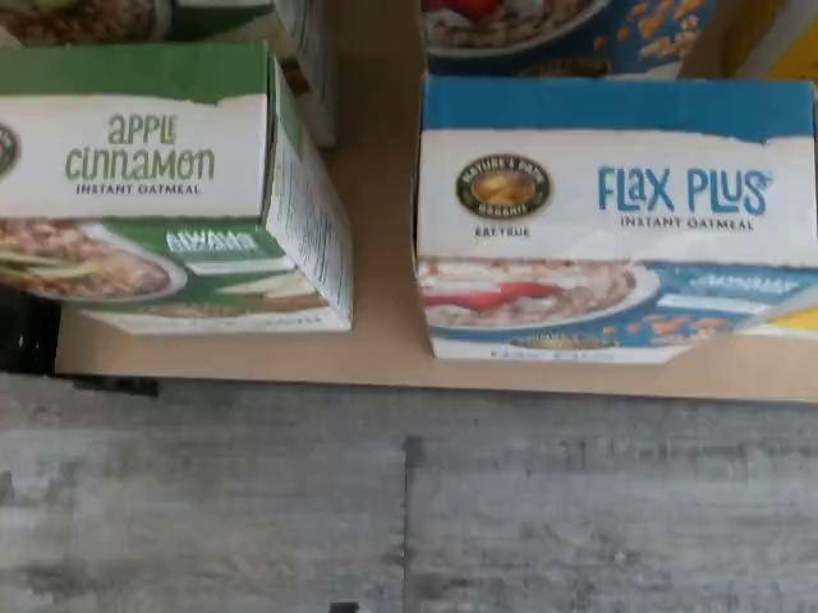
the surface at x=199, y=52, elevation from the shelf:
20 centimeters.
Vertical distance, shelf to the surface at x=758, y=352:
0 centimeters.
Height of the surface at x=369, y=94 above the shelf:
0 centimeters.
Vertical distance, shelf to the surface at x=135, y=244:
19 centimeters.
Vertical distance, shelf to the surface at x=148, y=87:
20 centimeters.
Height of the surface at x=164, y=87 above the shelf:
20 centimeters.
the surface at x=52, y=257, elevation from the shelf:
18 centimeters.
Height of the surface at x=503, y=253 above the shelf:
20 centimeters.
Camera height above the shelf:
44 centimeters.
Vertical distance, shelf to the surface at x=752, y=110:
20 centimeters.
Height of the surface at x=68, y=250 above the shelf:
19 centimeters.
